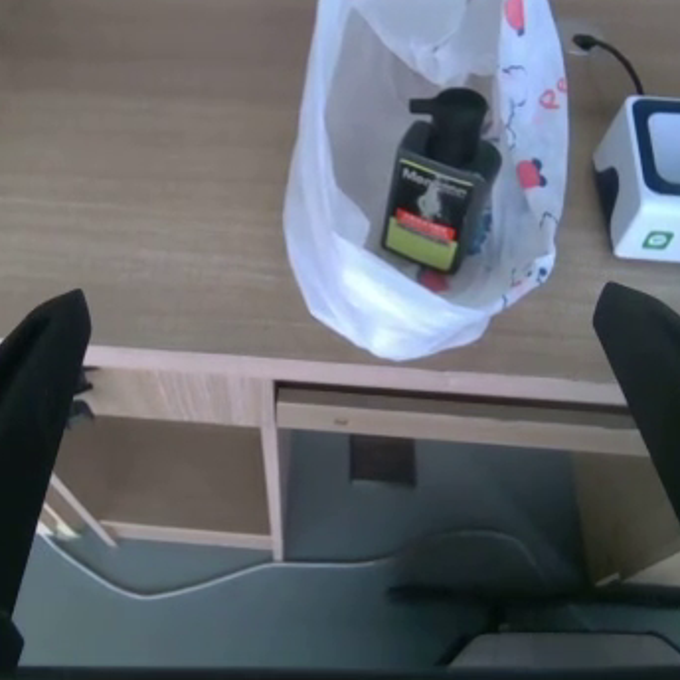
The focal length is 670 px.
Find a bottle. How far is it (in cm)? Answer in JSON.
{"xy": [447, 161], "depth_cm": 40.4}
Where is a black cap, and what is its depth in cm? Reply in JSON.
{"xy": [457, 109], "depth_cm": 38.2}
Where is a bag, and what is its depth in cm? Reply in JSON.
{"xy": [422, 32], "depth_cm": 56.4}
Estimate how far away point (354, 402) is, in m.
0.533
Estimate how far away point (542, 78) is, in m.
0.483
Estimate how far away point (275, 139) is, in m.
0.564
